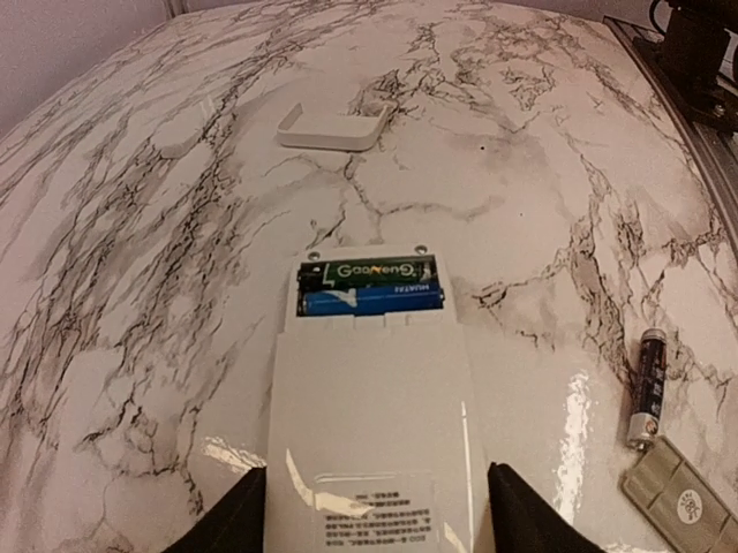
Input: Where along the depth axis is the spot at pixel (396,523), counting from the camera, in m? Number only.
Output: 0.082
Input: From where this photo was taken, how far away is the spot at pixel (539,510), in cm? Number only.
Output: 6.6
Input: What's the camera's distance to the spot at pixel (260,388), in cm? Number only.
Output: 11.8
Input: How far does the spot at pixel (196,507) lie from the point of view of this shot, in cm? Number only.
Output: 9.5
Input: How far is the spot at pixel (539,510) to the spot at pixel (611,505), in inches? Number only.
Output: 1.8
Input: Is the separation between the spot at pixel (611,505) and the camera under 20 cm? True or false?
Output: True.
